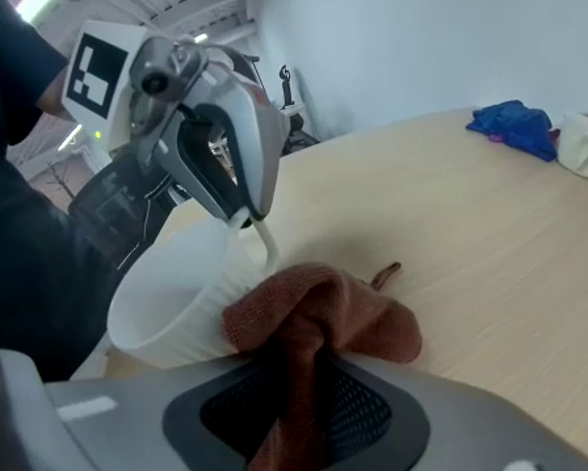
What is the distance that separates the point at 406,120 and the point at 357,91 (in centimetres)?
111.7

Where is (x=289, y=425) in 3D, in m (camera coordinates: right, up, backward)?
(-0.003, -0.105, -0.082)

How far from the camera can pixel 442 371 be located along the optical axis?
0.096m

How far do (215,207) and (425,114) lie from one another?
2.003 ft

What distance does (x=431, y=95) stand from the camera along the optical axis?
0.656m

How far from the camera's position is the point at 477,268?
0.444 feet

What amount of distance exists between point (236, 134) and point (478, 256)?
0.226 m

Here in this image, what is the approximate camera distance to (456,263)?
147 mm

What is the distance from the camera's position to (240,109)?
119 mm

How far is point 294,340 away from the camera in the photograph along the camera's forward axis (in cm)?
9.6

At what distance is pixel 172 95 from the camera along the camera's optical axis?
0.112 meters

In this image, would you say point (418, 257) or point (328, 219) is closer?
point (418, 257)

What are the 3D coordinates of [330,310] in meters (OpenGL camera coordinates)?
(0.019, -0.040, -0.101)

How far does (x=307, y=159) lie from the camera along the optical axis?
42.2 cm

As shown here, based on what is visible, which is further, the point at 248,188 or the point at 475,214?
the point at 475,214

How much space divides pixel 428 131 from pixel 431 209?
28.9cm

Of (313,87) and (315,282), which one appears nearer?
(315,282)

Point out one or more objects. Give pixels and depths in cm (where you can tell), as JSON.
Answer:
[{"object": "blue rag", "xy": [513, 123]}, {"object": "brown cloth", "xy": [319, 312], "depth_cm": 10.1}, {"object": "mug", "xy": [173, 294]}]
